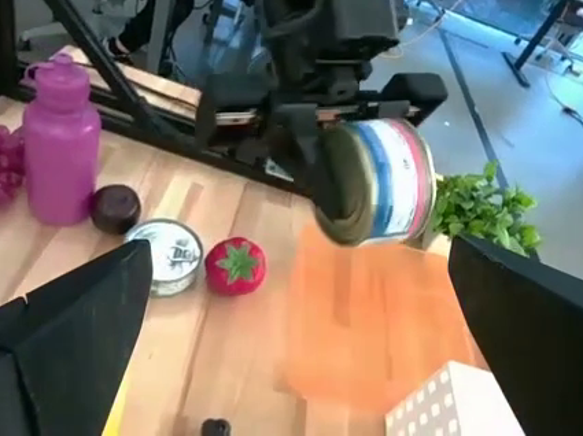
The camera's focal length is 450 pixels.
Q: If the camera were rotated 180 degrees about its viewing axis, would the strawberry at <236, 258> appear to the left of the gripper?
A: No
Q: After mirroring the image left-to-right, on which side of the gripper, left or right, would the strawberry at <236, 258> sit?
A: Right
